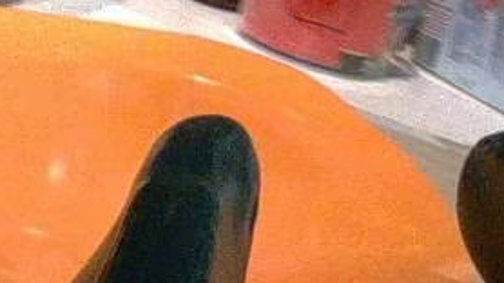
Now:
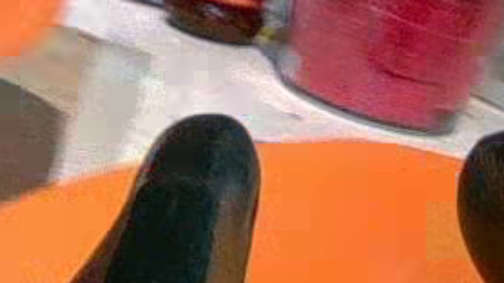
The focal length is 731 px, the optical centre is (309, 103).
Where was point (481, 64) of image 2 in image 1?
[390, 21]
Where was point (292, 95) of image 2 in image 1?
[237, 37]
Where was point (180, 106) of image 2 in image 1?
[123, 20]
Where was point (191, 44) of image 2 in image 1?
[181, 1]
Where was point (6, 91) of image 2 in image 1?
out of view
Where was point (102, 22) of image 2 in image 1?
out of view
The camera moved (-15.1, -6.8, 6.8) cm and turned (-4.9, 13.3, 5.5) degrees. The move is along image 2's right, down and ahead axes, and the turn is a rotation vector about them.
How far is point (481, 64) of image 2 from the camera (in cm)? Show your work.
In image 1: (390, 21)
Lens distortion: small
Without the rotation = (390, 21) rotated by (4.9, -13.3, -5.5) degrees = (208, -43)
Parallax in x = 208 - 481 = -273 px
Pixels from centre = 208 - 309 = -101 px
Depth = (focal length * move right - pixels from centre * move ahead) / parallax = (731 * (-15.1) - (-101) * 6.8) / (-273) = (-11038.1 - (-686.8)) / (-273) = -10351.3 / (-273) = 37.9 cm
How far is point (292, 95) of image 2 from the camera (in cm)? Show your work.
In image 1: (237, 37)
Lens distortion: small
Without the rotation = (237, 37) rotated by (4.9, -13.3, -5.5) degrees = (47, -16)
Parallax in x = 47 - 292 = -245 px
Pixels from centre = 47 - 309 = -262 px
Depth = (focal length * move right - pixels from centre * move ahead) / parallax = (731 * (-15.1) - (-262) * 6.8) / (-245) = (-11038.1 - (-1781.6)) / (-245) = -9256.5 / (-245) = 37.8 cm
